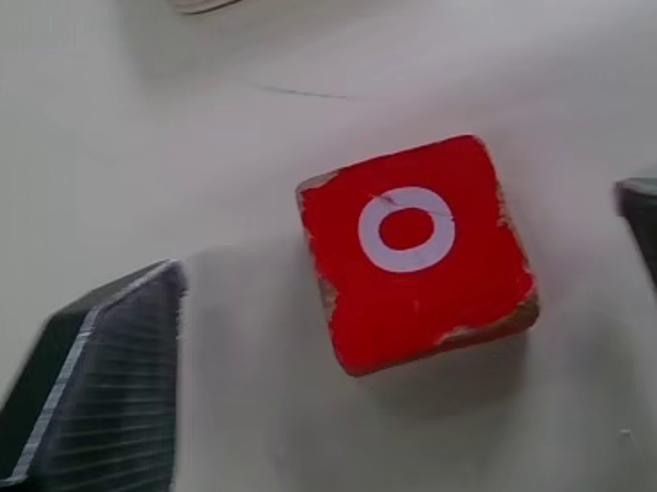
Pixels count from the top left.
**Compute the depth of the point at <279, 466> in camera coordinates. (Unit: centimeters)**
10.8 centimeters

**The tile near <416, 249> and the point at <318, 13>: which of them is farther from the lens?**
the point at <318, 13>

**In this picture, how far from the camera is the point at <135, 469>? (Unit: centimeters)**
8.0 centimeters

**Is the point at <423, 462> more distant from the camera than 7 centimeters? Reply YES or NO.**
YES

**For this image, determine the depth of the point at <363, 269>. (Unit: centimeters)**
10.4 centimeters

